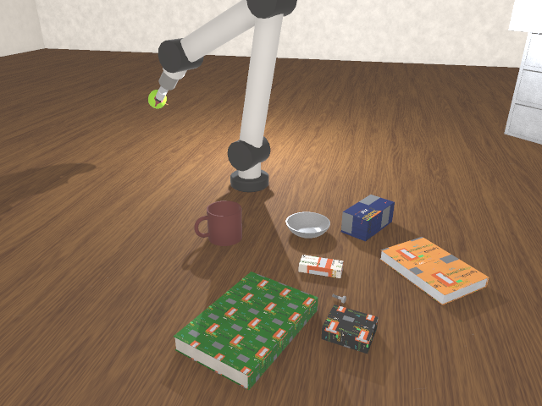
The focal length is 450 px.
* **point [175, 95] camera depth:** 258 centimeters.
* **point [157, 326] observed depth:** 85 centimeters.
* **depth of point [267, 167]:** 159 centimeters.
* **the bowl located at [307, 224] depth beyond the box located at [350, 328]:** 39 centimeters.
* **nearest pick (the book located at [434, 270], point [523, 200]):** The book located at [434, 270].
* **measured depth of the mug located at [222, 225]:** 109 centimeters.
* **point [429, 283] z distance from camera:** 93 centimeters.
